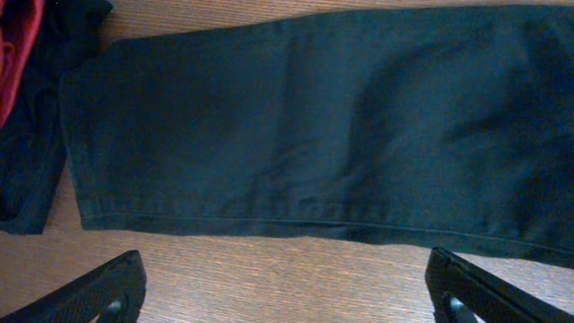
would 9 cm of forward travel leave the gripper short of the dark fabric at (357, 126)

Yes

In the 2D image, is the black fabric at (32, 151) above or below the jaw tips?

Above

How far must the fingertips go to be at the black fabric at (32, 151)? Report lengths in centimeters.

Approx. 21.2 cm

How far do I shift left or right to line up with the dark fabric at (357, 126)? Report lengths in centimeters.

Right by 4.8 cm

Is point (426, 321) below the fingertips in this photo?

Yes

